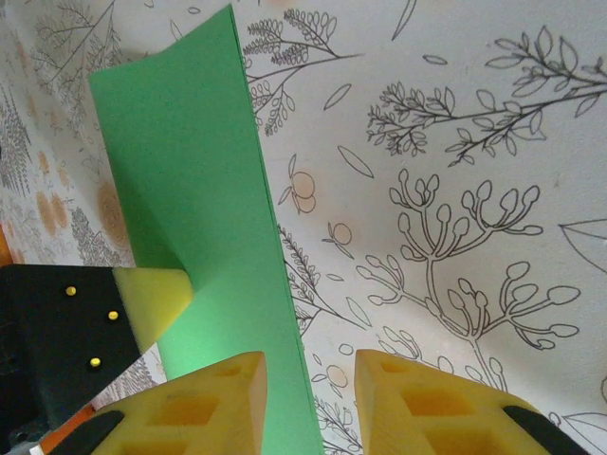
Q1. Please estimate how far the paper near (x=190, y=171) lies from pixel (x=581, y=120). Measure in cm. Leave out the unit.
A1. 13.6

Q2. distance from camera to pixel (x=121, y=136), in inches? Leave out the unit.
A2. 7.4

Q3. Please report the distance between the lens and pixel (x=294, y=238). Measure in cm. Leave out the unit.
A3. 12.9

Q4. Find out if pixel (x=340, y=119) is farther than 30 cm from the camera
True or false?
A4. False

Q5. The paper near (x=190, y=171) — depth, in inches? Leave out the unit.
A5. 6.3

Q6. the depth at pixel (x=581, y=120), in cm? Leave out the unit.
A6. 7.0

